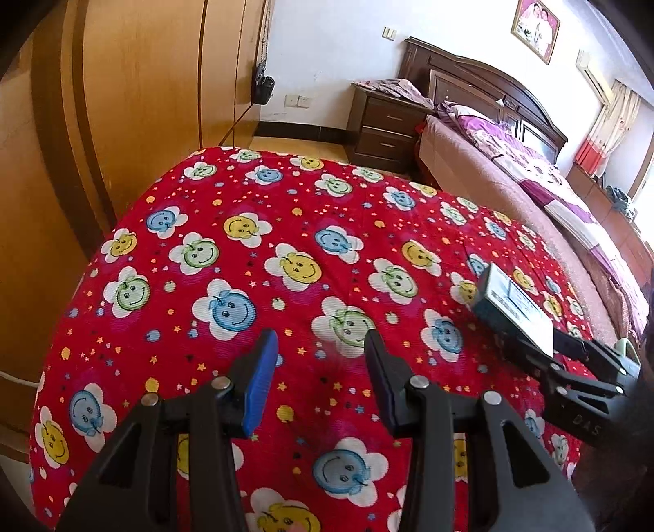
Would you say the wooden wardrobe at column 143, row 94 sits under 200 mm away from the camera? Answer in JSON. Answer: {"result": false}
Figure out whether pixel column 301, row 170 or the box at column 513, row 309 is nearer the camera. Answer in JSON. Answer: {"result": "box at column 513, row 309"}
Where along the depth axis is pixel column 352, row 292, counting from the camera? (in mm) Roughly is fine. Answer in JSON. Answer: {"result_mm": 168}
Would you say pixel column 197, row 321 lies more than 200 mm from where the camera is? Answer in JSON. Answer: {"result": false}
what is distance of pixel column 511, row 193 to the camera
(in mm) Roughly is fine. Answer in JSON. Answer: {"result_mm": 760}
